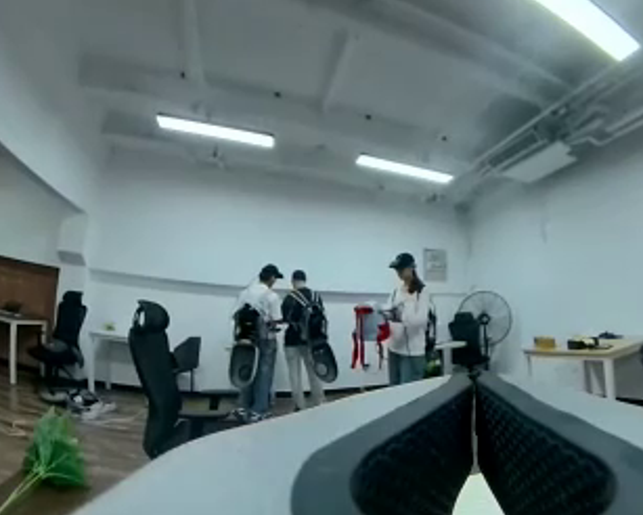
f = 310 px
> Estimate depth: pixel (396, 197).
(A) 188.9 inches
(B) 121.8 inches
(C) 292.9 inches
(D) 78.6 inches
(A)
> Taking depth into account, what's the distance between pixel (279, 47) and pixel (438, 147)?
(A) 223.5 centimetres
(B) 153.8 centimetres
(A)
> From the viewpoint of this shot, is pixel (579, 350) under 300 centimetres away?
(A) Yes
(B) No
(A)
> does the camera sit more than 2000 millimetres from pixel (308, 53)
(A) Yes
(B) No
(A)
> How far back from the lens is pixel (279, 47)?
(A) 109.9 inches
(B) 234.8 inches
(A)
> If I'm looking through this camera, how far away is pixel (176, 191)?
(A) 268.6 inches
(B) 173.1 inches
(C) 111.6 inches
(B)
